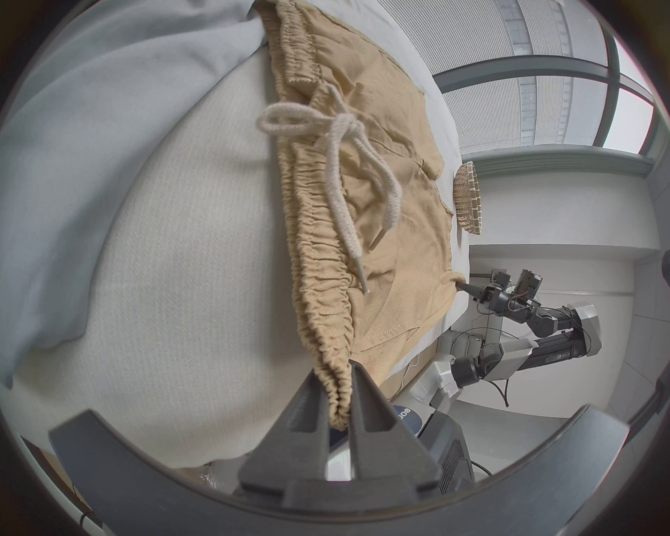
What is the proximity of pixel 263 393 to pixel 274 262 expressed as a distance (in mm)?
85

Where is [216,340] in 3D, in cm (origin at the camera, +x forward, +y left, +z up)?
(8.0, 6.2, -3.7)

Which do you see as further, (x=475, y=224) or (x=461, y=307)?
(x=461, y=307)

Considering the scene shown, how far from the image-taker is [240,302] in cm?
9.0

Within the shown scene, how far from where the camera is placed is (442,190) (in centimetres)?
40.5

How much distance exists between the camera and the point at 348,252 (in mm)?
95

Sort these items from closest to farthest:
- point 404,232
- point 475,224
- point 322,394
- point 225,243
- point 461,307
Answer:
1. point 322,394
2. point 225,243
3. point 404,232
4. point 475,224
5. point 461,307

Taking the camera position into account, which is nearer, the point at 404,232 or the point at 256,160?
the point at 256,160

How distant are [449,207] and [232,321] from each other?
567mm

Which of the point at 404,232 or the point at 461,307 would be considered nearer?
the point at 404,232

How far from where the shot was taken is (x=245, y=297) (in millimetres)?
93

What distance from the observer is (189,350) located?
0.069m

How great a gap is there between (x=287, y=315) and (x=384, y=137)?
183 mm

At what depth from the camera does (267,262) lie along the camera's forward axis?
102 millimetres

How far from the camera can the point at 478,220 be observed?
19.25 inches

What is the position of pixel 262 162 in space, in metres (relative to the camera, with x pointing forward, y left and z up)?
(0.096, 0.044, 0.065)

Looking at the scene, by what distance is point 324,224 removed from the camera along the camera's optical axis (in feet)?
0.298

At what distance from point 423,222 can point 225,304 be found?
28.4 centimetres

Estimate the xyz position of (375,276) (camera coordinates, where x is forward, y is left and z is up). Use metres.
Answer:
(0.132, -0.030, -0.005)

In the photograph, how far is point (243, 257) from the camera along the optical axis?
0.091 meters

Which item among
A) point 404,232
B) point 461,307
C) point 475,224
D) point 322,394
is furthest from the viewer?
point 461,307

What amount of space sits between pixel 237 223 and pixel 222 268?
0.083 feet

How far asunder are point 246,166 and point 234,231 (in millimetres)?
39
